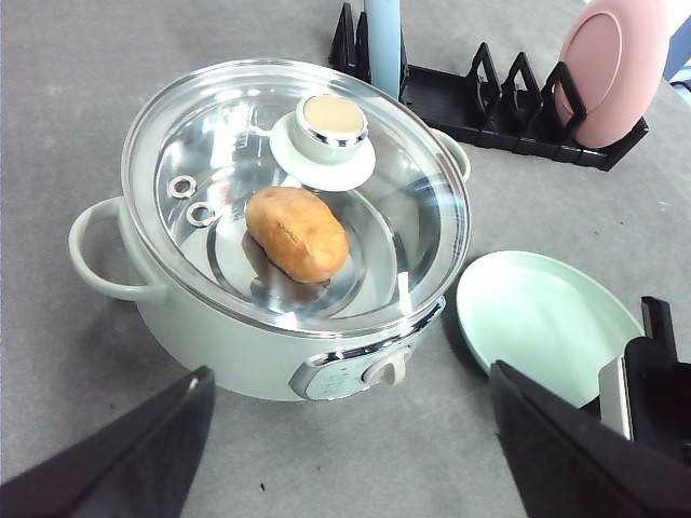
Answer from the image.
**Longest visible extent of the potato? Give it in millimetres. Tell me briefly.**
Lengthwise, the potato comes in at around 91 millimetres.

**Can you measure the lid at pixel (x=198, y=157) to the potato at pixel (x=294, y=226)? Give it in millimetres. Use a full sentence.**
The real-world distance between the lid at pixel (x=198, y=157) and the potato at pixel (x=294, y=226) is approximately 94 millimetres.

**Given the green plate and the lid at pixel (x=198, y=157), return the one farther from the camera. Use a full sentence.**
Between the lid at pixel (x=198, y=157) and the green plate, the one that lies farther from the camera is the green plate.

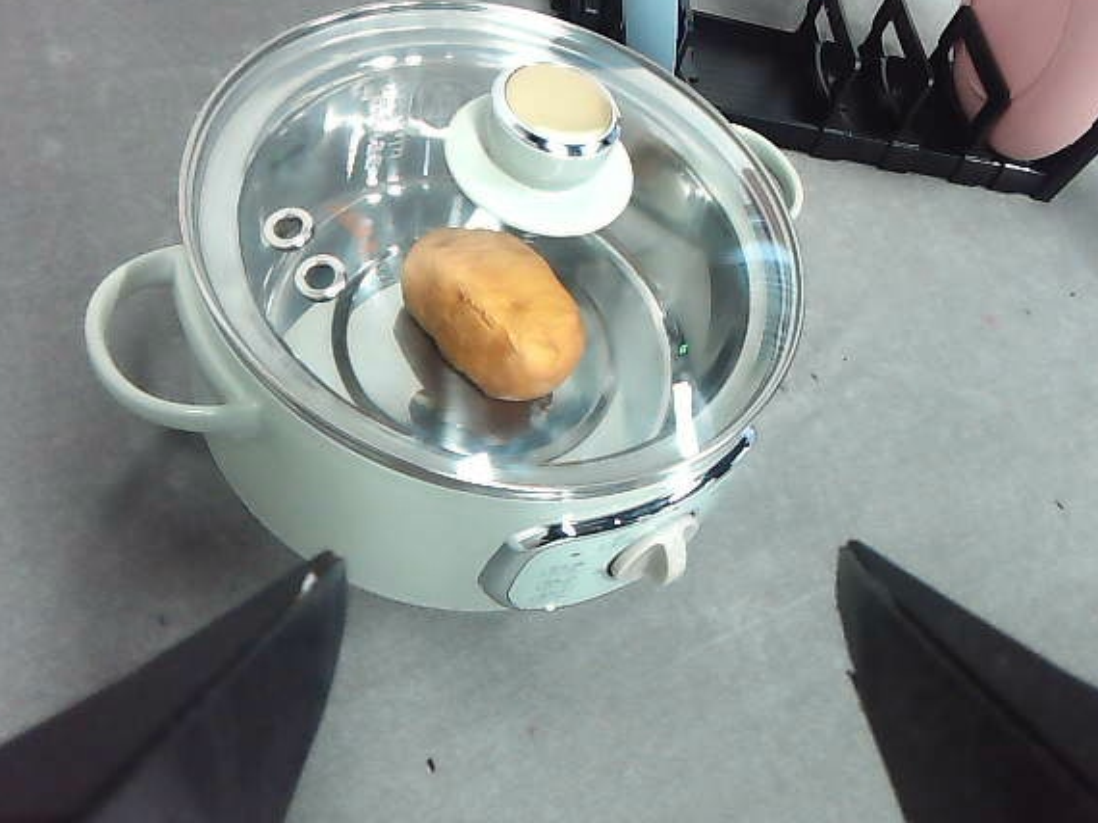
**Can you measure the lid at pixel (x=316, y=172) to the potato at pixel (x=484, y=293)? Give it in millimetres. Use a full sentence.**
The real-world distance between the lid at pixel (x=316, y=172) and the potato at pixel (x=484, y=293) is approximately 92 millimetres.

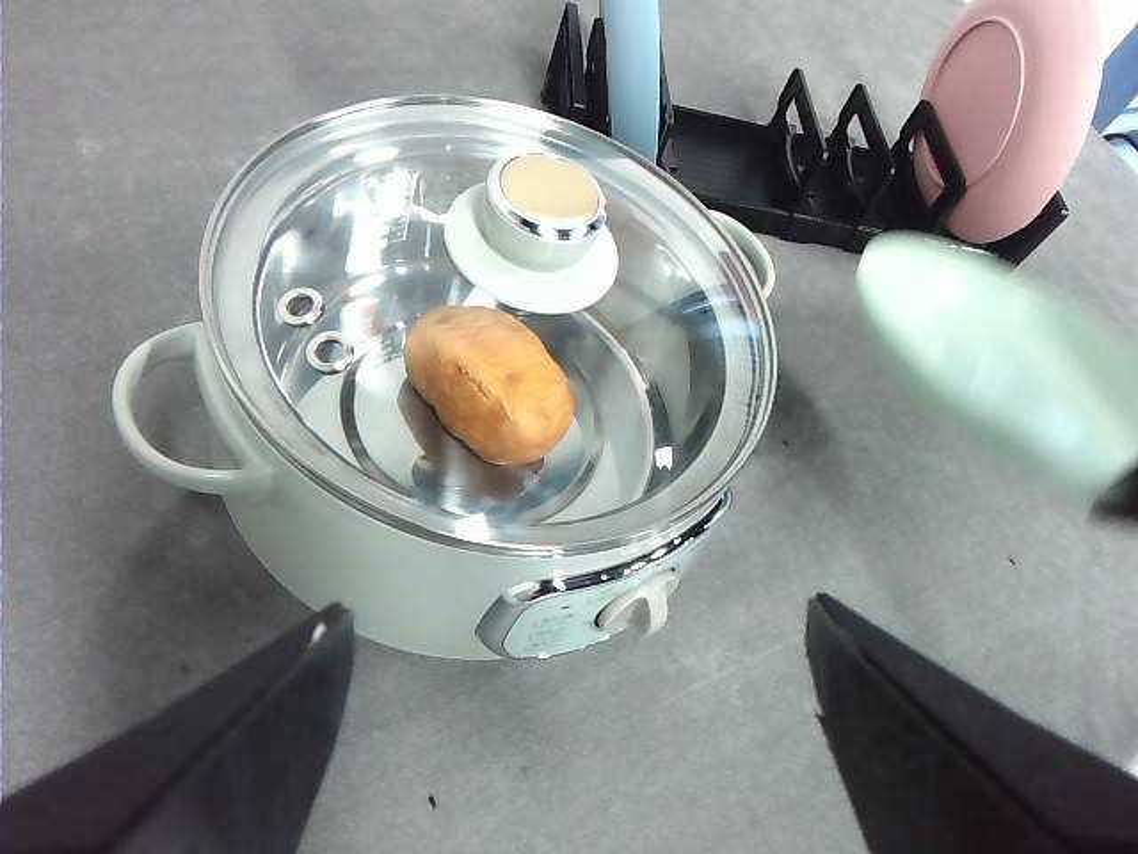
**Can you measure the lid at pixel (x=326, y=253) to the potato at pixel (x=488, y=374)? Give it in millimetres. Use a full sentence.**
The real-world distance between the lid at pixel (x=326, y=253) and the potato at pixel (x=488, y=374) is approximately 98 millimetres.

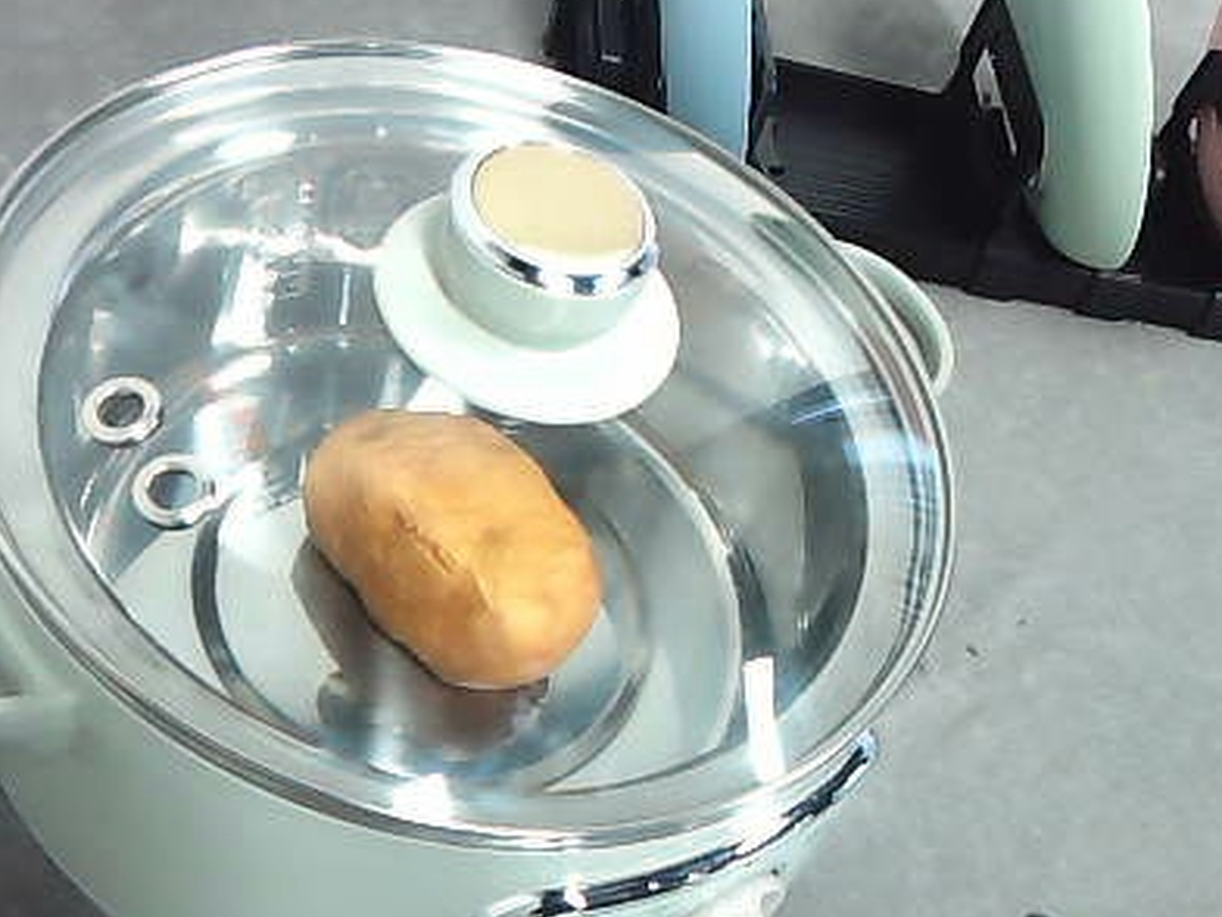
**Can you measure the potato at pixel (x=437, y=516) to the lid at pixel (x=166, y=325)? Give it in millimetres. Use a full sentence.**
The real-world distance between the potato at pixel (x=437, y=516) and the lid at pixel (x=166, y=325) is approximately 92 millimetres.

